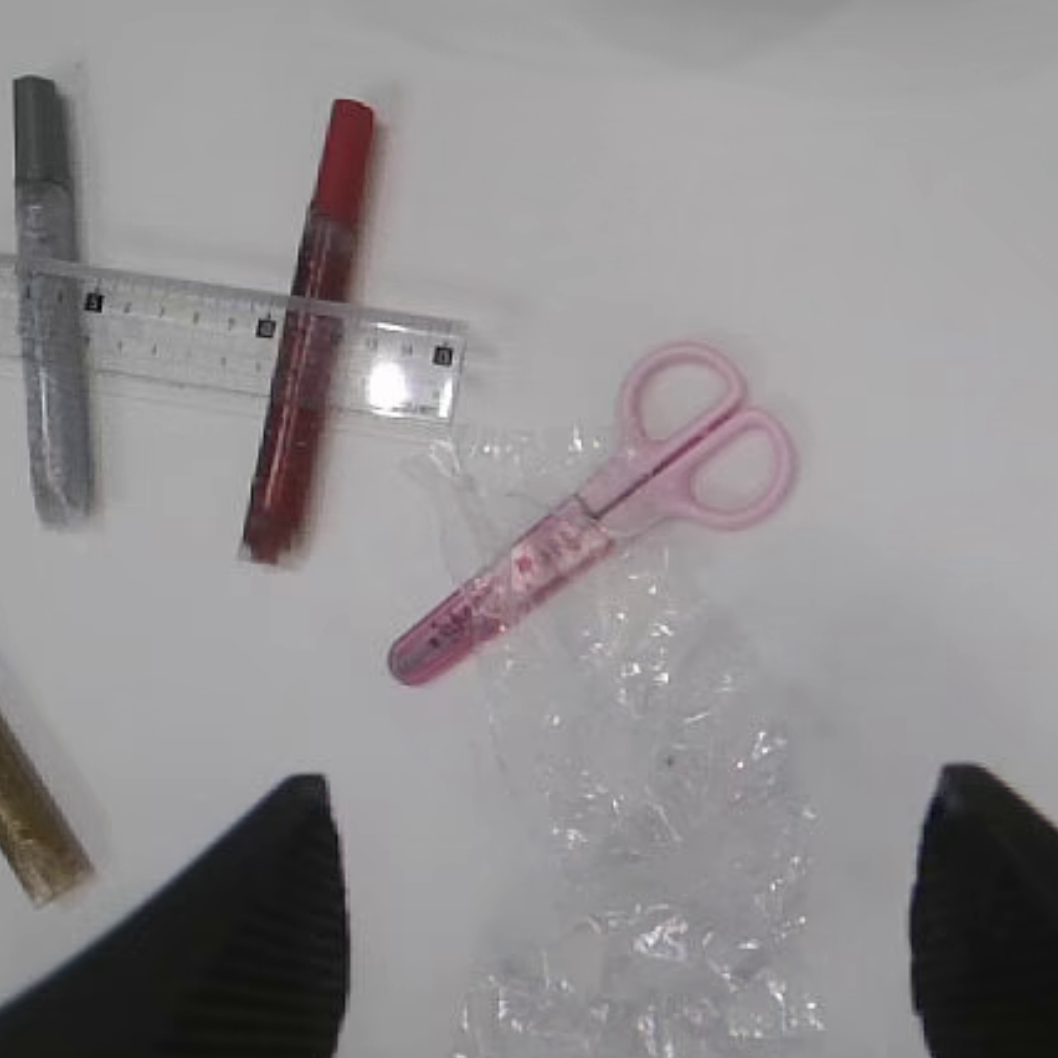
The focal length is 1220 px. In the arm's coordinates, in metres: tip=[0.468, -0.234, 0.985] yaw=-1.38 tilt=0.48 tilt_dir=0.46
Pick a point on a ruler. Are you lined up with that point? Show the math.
Ruler: pixel (157, 329)
Spot straight below the gripper: (712, 675)
Offset right in the image ≈ -0.151 m
Offset up in the image ≈ 0.095 m
Image right, in the arm's axes = (cos(yaw), sin(yaw)) = (cos(-1.38), sin(-1.38)) = (0.190, -0.982)
Image up, in the arm's axes = (-sin(yaw), cos(yaw)) = (0.982, 0.190)
Move = offset right * image right + offset up * image up = -0.151 * (0.190, -0.982) + 0.095 * (0.982, 0.190) = (0.065, 0.166) m
New position = tip + move = (0.468, -0.234) + (0.065, 0.166) = (0.533, -0.068) m
Length of the move = sqrt(0.065^2 + 0.166^2) = 0.178 m
Lined up (within 0.02 m)? 0.178 >= 0.02, so no
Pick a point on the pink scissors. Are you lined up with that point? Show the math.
Pink scissors: pixel (642, 485)
Spot straight below the gripper: (712, 675)
Offset right in the image ≈ -0.019 m
Offset up in the image ≈ 0.050 m
Image right, in the arm's axes = (cos(yaw), sin(yaw)) = (cos(-1.38), sin(-1.38)) = (0.190, -0.982)
Image up, in the arm's axes = (-sin(yaw), cos(yaw)) = (0.982, 0.190)
Move = offset right * image right + offset up * image up = -0.019 * (0.190, -0.982) + 0.050 * (0.982, 0.190) = (0.045, 0.028) m
New position = tip + move = (0.468, -0.234) + (0.045, 0.028) = (0.513, -0.206) m
Length of the move = sqrt(0.045^2 + 0.028^2) = 0.053 m
Lined up (within 0.02 m)? 0.053 >= 0.02, so no
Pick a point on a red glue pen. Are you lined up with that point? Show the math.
Red glue pen: pixel (299, 386)
Spot straight below the gripper: (712, 675)
Offset right in the image ≈ -0.110 m
Offset up in the image ≈ 0.078 m
Image right, in the arm's axes = (cos(yaw), sin(yaw)) = (cos(-1.38), sin(-1.38)) = (0.190, -0.982)
Image up, in the arm's axes = (-sin(yaw), cos(yaw)) = (0.982, 0.190)
Move = offset right * image right + offset up * image up = -0.110 * (0.190, -0.982) + 0.078 * (0.982, 0.190) = (0.056, 0.123) m
New position = tip + move = (0.468, -0.234) + (0.056, 0.123) = (0.524, -0.111) m
Length of the move = sqrt(0.056^2 + 0.123^2) = 0.135 m
Lined up (within 0.02 m)? 0.135 >= 0.02, so no
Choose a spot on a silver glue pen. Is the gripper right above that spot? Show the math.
Silver glue pen: pixel (45, 212)
Spot straight below the gripper: (712, 675)
Offset right in the image ≈ -0.187 m
Offset up in the image ≈ 0.131 m
Image right, in the arm's axes = (cos(yaw), sin(yaw)) = (cos(-1.38), sin(-1.38)) = (0.190, -0.982)
Image up, in the arm's axes = (-sin(yaw), cos(yaw)) = (0.982, 0.190)
Move = offset right * image right + offset up * image up = -0.187 * (0.190, -0.982) + 0.131 * (0.982, 0.190) = (0.093, 0.209) m
New position = tip + move = (0.468, -0.234) + (0.093, 0.209) = (0.561, -0.025) m
Length of the move = sqrt(0.093^2 + 0.209^2) = 0.229 m
Lined up (within 0.02 m)? 0.229 >= 0.02, so no
